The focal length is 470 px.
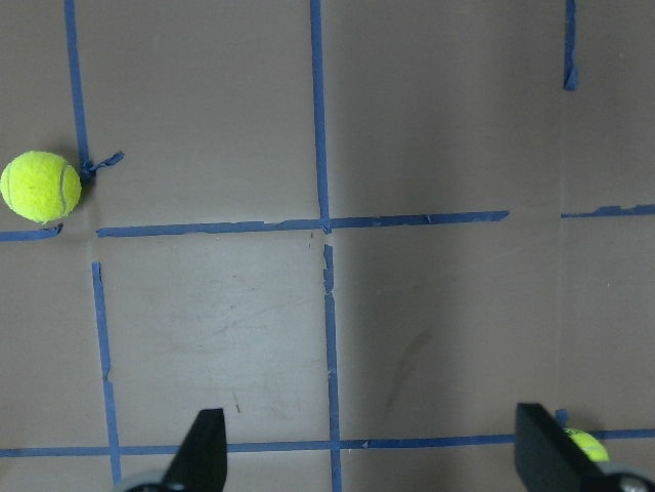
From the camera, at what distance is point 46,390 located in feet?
1.671

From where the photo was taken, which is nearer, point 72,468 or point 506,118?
point 506,118

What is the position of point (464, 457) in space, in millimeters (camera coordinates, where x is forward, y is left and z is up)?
(511, -143, -230)

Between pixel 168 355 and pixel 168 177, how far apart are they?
18.6cm

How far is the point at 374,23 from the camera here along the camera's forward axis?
45.5cm

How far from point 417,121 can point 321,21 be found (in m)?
0.133

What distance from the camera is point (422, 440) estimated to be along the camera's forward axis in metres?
0.510

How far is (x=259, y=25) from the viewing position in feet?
1.499

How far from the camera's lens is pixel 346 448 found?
51.2 cm

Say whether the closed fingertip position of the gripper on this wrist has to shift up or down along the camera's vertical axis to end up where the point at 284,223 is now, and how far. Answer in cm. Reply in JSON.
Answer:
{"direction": "up", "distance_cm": 8.0}

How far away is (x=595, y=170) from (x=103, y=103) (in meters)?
0.493

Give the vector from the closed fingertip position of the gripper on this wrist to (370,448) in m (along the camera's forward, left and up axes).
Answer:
(0.351, -0.030, -0.161)

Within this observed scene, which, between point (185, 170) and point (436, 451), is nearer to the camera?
point (185, 170)

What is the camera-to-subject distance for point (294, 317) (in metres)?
0.495

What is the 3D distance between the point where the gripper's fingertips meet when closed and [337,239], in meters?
0.329

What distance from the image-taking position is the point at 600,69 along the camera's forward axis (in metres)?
0.457

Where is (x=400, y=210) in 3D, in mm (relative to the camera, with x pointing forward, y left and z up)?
(479, -69, 35)

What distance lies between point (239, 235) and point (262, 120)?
11.7cm

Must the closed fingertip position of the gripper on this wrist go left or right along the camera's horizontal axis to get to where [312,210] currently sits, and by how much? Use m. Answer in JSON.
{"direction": "left", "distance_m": 0.031}

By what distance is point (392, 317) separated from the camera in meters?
0.493

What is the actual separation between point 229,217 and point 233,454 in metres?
0.258

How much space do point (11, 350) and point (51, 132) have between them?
23.5 centimetres

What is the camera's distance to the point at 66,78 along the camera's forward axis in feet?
1.529

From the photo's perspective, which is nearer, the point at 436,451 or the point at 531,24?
the point at 531,24

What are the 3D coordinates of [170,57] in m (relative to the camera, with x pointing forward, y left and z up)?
(0.462, 0.158, 0.183)
